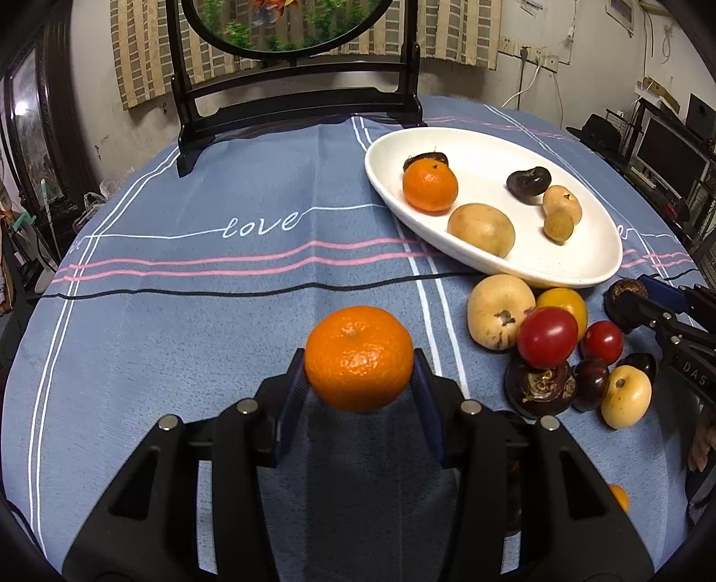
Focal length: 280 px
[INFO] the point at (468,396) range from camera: 0.123 m.
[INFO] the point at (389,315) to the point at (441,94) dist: 1.103 m.
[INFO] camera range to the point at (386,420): 0.112 m.
